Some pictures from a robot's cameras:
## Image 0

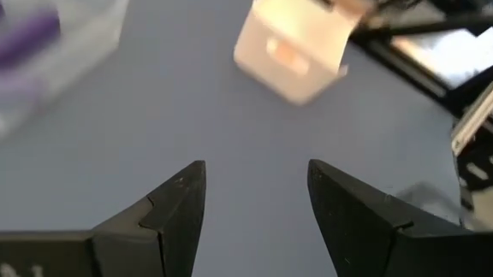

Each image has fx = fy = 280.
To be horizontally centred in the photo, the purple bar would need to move right.
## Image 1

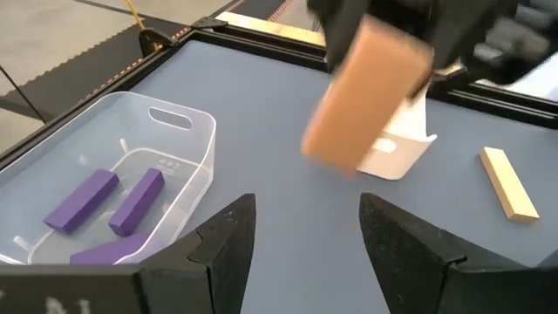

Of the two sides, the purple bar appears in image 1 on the left.
